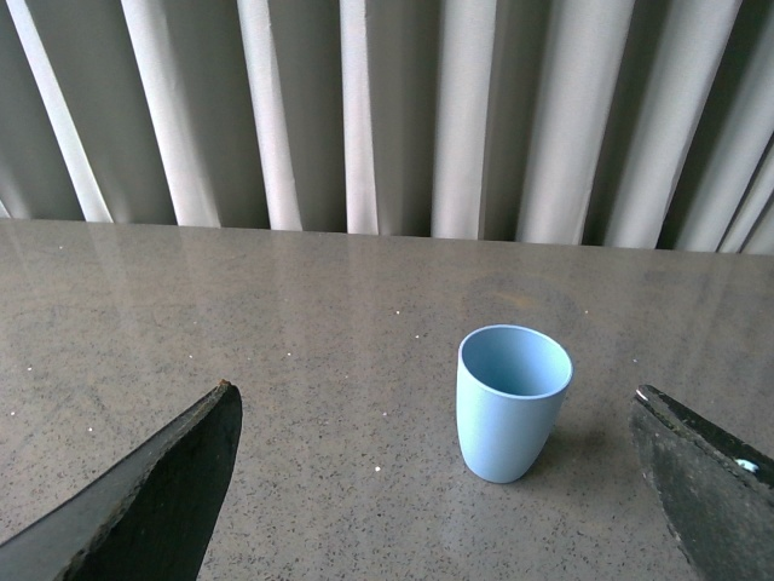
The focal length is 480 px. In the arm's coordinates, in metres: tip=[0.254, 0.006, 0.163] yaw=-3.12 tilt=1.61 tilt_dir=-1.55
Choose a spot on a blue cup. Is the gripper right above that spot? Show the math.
Blue cup: pixel (514, 372)
Spot straight below the gripper: below the picture
Offset right in the picture ≈ 0.098 m
Offset up in the picture ≈ 0.227 m
Picture right, in the arm's axes = (cos(yaw), sin(yaw)) = (cos(-3.12), sin(-3.12)) = (-1.000, -0.022)
Picture up, in the arm's axes = (-sin(yaw), cos(yaw)) = (0.022, -1.000)
Move = offset right · picture right + offset up · picture up = 0.098 · (-1.000, -0.022) + 0.227 · (0.022, -1.000) = (-0.093, -0.229) m
New position = tip + move = (0.254, 0.006) + (-0.093, -0.229) = (0.161, -0.223) m
Length of the move = √((-0.093)² + (-0.229)²) = 0.247 m
Lined up (within 0.02 m)? 0.247 ≥ 0.02, so no
